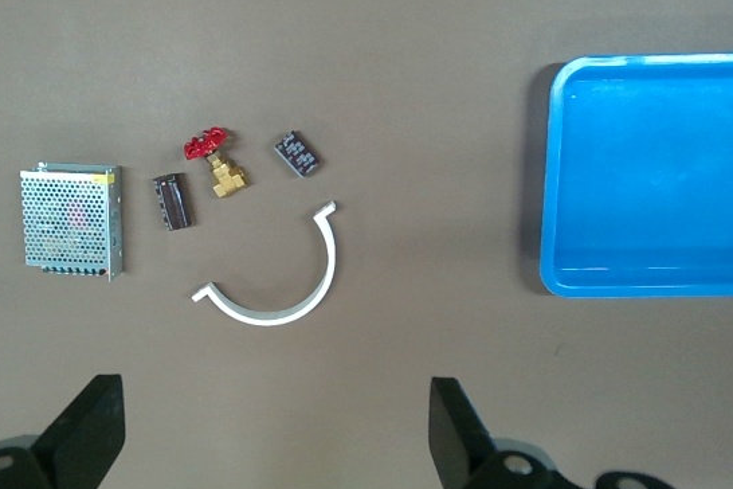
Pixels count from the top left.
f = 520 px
- How far is the small black component at (x=297, y=155) from where the picture was taken in cm? A rough figure will do.
- Maybe 58 cm.
- What up/down adjustment of the end effector, in its own frame, centers it on the small black component at (x=297, y=155) in cm? A rough figure will do.
- That's 8 cm up, gripper frame.
